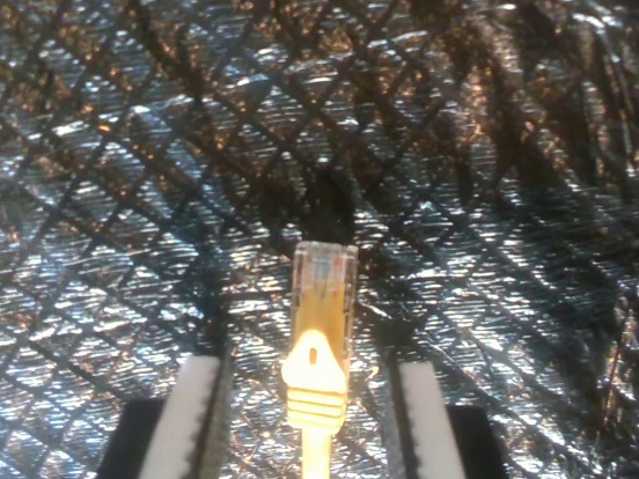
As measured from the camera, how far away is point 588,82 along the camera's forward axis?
13.2 centimetres

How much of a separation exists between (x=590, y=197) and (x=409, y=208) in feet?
0.119

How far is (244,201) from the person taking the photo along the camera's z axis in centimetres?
13.4

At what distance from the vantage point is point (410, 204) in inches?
5.39

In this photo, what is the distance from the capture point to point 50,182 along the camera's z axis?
0.129 m

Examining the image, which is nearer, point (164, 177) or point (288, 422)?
point (164, 177)

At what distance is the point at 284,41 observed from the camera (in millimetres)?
124

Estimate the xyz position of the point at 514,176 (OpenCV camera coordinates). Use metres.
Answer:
(0.038, -0.012, 0.137)

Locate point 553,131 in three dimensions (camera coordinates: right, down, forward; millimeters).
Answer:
(44, -21, 134)

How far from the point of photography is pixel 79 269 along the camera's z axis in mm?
136

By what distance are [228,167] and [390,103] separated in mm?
32

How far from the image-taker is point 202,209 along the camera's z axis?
134 mm

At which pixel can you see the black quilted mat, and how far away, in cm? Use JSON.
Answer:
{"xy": [85, 178], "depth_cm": 13.0}

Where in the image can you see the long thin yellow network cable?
(316,375)

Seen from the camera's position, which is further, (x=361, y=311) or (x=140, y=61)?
(x=361, y=311)

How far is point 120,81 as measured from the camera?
0.124 metres

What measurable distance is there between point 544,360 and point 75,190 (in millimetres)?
101

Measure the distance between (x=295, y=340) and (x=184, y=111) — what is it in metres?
0.047
